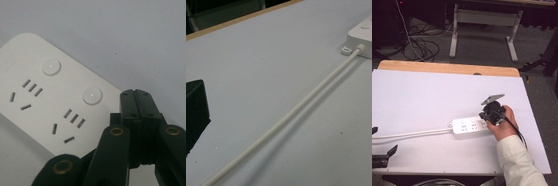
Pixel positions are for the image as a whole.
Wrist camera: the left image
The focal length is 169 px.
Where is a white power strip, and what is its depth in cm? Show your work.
Location: (43, 105)
Edge pixels: (22, 129), (70, 58)
Apparent size = sqrt((70 - 22)**2 + (129 - 58)**2) = 86 px
Physical size ~ 6.5 cm
Distance = focal length * physical size / apparent size = 169 * 6.5 / 86 = 12.8 cm
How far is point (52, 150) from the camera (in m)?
0.12
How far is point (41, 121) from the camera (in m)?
0.12
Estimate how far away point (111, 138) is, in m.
0.07
